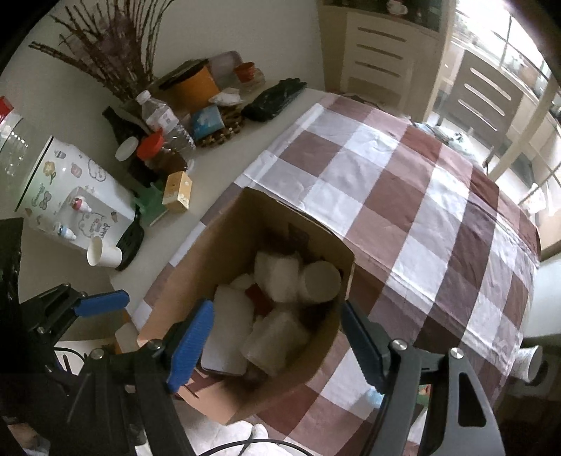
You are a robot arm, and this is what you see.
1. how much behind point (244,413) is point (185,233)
25.2cm.
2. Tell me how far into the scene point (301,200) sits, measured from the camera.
40.5cm.
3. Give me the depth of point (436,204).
34.9cm.
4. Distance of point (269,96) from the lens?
50.0cm.
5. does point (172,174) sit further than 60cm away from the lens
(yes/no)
No.
